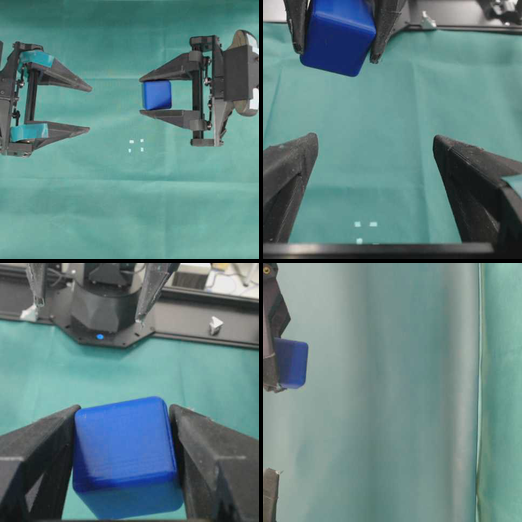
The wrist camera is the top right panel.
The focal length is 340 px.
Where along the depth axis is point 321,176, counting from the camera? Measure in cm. 48.1 cm
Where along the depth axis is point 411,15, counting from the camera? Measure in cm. 72.1 cm
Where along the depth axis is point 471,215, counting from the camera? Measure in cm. 13.2 cm
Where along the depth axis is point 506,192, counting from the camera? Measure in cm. 9.6 cm
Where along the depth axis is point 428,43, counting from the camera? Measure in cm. 67.1 cm
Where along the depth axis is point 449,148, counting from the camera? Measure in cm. 14.2 cm
